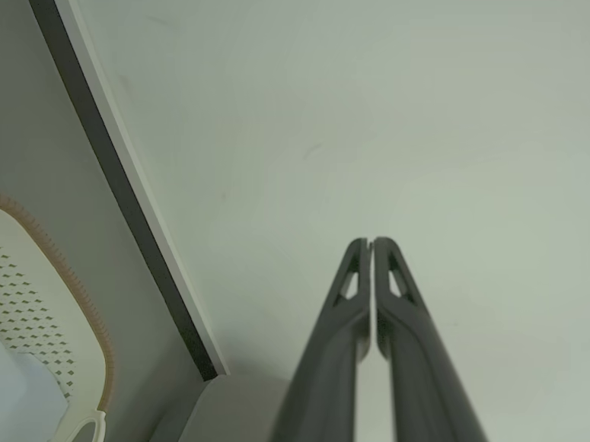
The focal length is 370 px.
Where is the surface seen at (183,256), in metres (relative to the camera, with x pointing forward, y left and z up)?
(0.774, 0.212, -0.070)

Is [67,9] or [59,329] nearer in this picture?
[59,329]

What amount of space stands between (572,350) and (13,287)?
3.094 ft

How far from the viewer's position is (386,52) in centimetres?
50.8

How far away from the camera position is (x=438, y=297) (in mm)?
698

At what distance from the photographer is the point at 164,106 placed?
0.626 meters

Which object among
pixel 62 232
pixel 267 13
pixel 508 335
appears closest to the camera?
pixel 267 13

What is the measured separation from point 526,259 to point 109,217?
75.1 centimetres

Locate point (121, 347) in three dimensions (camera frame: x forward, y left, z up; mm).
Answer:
(714, 302, -224)

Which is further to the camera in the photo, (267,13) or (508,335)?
(508,335)

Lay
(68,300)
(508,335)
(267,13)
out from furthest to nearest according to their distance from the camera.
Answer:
(508,335) → (267,13) → (68,300)

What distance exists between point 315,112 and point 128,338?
533 mm

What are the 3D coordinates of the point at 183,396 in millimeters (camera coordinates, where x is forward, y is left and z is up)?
(767, 212, -343)

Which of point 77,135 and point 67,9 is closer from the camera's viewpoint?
point 67,9

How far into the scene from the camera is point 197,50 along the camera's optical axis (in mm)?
568

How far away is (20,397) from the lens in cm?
48.0

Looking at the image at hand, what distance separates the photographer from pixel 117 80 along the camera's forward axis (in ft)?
2.036

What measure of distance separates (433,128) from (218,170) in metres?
0.362

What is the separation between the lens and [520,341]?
0.711 metres

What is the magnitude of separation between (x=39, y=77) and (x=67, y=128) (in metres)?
0.078

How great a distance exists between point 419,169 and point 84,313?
49.2 centimetres

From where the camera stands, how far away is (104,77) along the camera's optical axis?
2.036 ft

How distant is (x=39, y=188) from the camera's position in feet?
1.946
